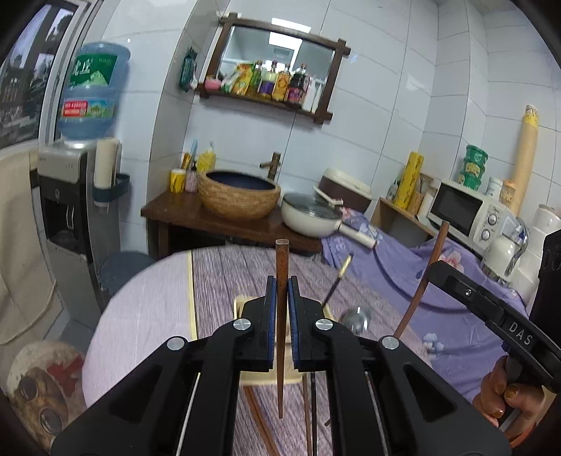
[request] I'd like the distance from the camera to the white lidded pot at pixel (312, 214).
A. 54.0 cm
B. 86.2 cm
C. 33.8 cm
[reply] B. 86.2 cm
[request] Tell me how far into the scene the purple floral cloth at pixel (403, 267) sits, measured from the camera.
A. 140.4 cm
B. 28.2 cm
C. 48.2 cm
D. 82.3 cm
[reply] D. 82.3 cm
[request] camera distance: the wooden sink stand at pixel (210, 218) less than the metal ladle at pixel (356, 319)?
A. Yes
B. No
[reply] B. No
